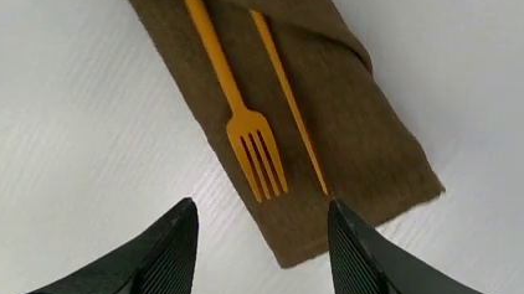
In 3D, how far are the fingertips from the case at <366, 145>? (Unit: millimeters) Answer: 108 millimeters.
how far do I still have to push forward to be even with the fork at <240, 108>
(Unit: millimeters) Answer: 93 millimeters.
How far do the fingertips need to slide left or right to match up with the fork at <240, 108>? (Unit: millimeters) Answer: 12 millimeters to the left.
